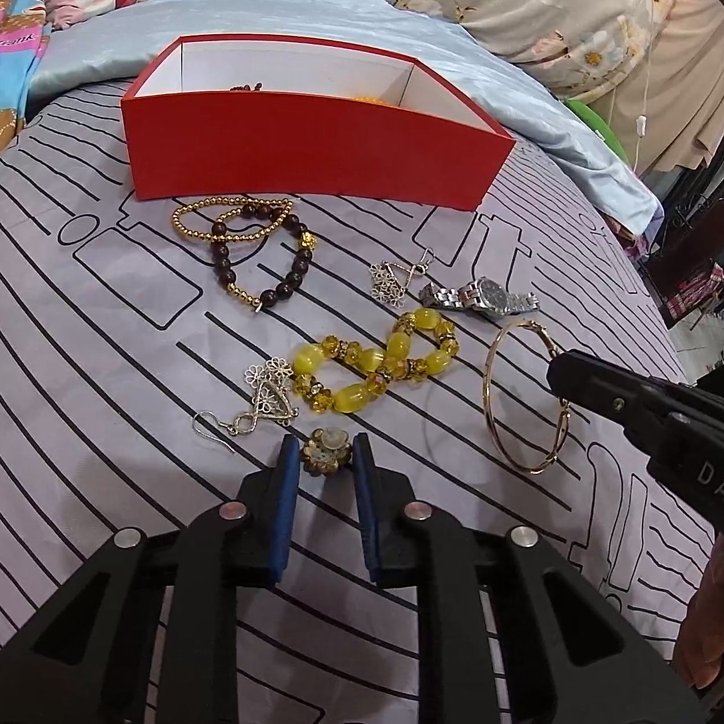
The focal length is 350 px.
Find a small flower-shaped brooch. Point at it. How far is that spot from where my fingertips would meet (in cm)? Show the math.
Where the fingertips would meet: at (323, 443), depth ≈ 13.1 cm
Small flower-shaped brooch: at (326, 453), depth ≈ 12.6 cm
Ahead = object depth − fingertip depth = 12.6 − 13.1 = -0.5 cm
Right of the fingertips ≈ 0.1 cm
Down from the fingertips ≈ 0.2 cm
Straight-line distance = √(ahead² + right² + down²) = √((-0.5)² + 0.1² + 0.2²) = 0.5 cm
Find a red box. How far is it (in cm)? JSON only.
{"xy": [313, 147], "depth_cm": 16.5}
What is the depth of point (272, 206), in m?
0.182
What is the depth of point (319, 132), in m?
0.156
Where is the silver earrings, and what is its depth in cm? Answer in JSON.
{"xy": [390, 282], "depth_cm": 17.4}
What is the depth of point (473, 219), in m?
0.220
